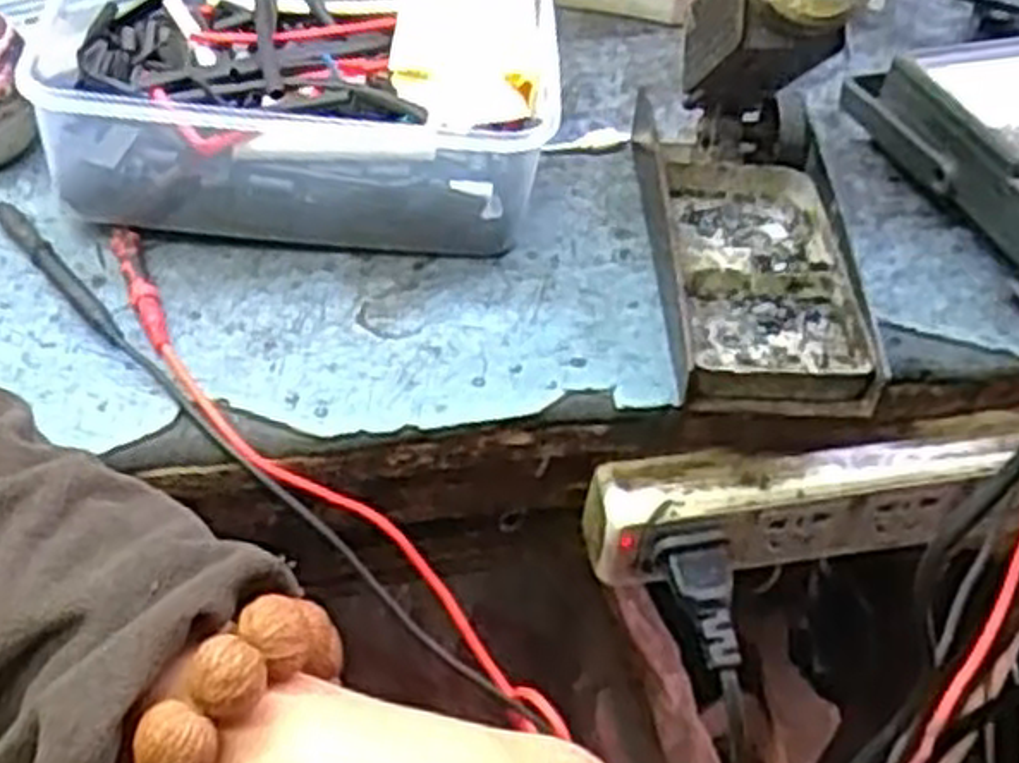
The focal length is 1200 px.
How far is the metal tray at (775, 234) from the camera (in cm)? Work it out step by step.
Endpoints: (767, 100), (831, 417)
Real span ~ 12.7 cm
Span in pixels = sqrt((831 - 767)**2 + (417 - 100)**2) = 323 px
Depth = focal length * real span / span in pixels = 1200 * 12.7 / 323 = 47.2 cm
